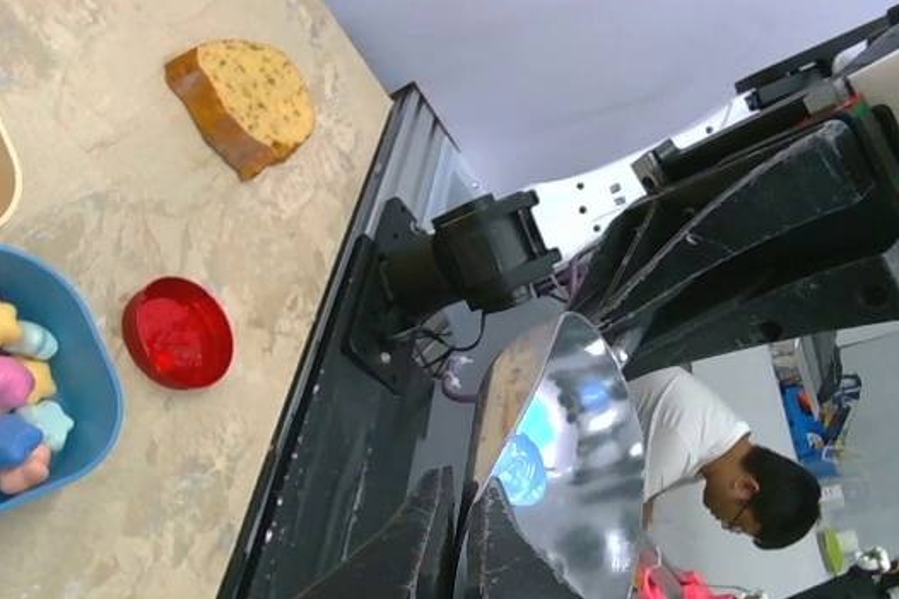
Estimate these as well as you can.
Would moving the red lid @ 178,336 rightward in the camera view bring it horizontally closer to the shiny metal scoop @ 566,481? yes
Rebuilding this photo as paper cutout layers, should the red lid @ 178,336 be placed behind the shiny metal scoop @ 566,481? yes
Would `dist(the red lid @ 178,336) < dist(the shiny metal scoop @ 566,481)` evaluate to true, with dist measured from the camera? no
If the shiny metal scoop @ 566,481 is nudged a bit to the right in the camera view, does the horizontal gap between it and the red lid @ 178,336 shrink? no
